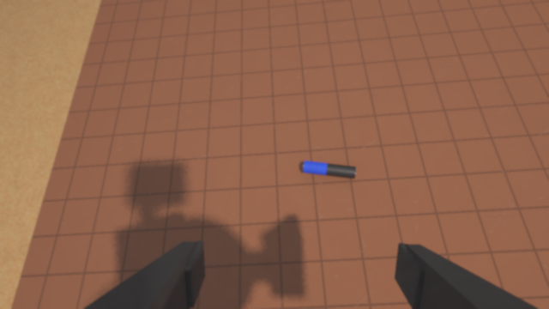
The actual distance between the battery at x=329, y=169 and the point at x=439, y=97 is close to 134 millimeters.
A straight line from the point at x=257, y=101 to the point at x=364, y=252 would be 170 millimeters long.
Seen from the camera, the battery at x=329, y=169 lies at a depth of 263 millimeters.
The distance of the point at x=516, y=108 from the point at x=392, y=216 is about 160 millimeters.
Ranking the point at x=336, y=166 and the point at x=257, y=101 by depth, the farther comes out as the point at x=257, y=101.
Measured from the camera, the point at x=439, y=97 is 296 millimeters away.
